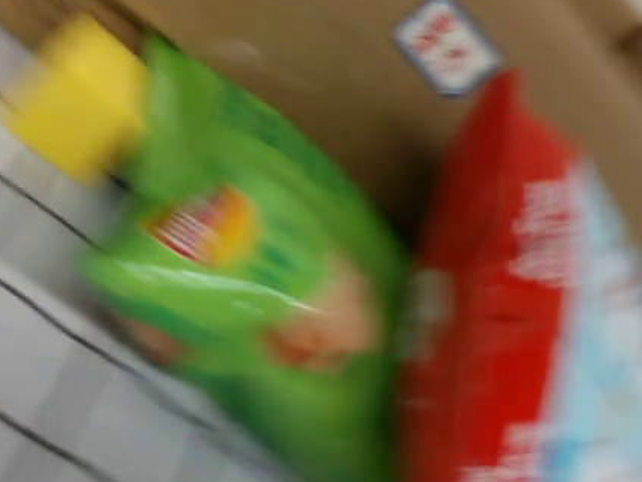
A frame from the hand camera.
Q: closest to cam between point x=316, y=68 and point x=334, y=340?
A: point x=334, y=340
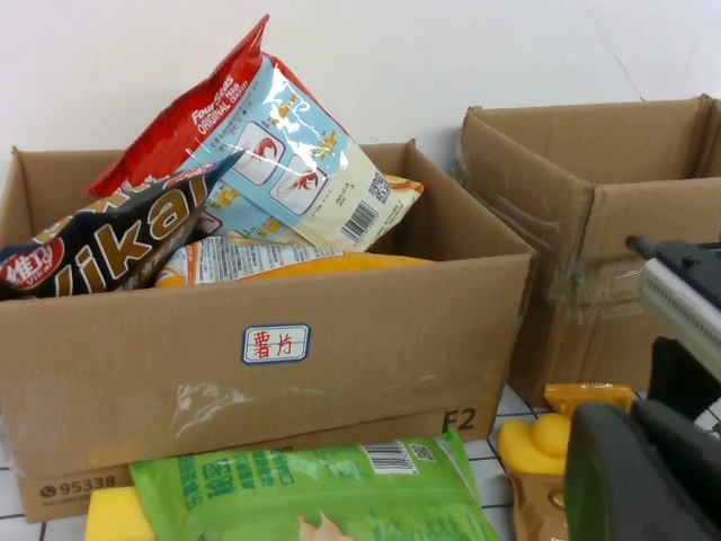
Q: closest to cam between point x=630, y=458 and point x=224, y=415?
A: point x=630, y=458
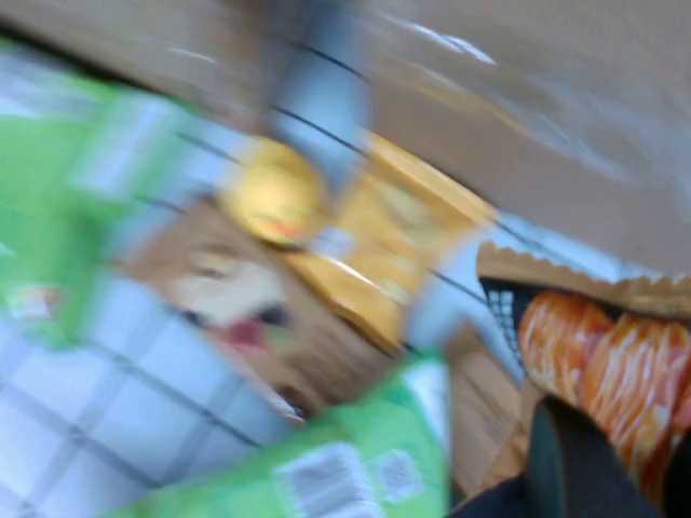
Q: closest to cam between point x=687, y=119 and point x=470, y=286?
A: point x=687, y=119
